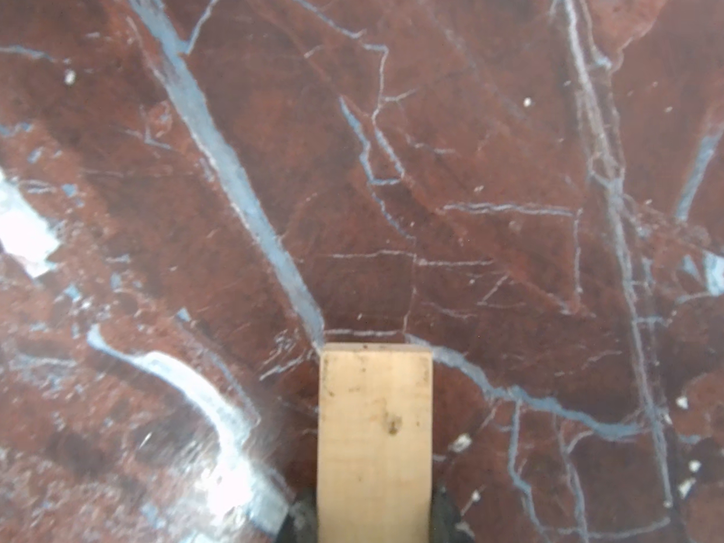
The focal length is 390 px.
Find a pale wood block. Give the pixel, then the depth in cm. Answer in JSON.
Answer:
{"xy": [375, 460], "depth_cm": 8.4}

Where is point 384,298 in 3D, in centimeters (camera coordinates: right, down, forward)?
(0.6, 0.7, 10.1)

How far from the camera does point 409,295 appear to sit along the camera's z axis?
0.333 ft

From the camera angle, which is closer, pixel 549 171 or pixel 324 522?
pixel 324 522

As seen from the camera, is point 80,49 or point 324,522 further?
point 80,49

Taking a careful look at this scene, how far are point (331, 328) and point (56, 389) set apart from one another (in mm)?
70

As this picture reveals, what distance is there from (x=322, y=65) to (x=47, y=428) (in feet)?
0.364

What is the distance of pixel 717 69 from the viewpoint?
105 millimetres

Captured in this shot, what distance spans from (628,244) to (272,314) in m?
0.094

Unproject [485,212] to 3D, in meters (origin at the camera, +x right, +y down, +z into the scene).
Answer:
(0.032, -0.014, 0.103)

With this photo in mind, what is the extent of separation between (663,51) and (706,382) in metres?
0.083

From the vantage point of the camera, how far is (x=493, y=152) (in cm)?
10.3

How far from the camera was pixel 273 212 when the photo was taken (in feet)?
0.335

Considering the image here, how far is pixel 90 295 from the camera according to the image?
0.101 metres

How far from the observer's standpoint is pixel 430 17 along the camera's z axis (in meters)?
0.105

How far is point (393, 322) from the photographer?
10.1cm

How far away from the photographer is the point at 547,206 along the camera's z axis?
10.3 cm
